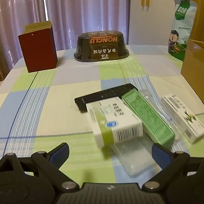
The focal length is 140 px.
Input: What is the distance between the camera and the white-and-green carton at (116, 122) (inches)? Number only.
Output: 8.1
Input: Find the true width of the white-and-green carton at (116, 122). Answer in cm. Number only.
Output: 7.0
